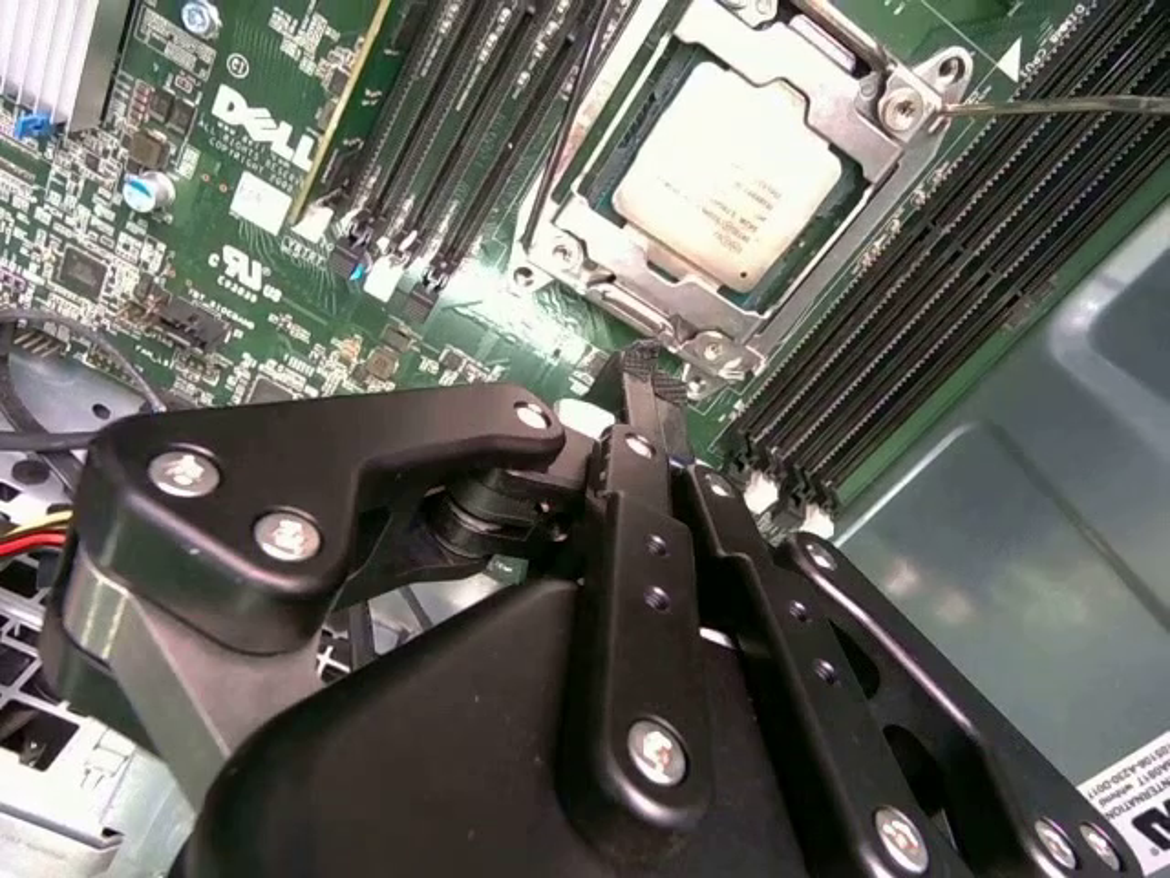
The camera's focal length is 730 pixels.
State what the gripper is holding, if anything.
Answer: The gripper doesn't appear to be holding any separate object.
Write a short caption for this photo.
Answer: Robot gripper working over a Dell motherboard
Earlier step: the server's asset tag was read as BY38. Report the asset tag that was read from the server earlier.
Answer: The server's asset tag was read as BY38.
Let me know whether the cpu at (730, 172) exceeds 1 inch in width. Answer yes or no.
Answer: Yes
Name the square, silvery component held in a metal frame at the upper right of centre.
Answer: A CPU
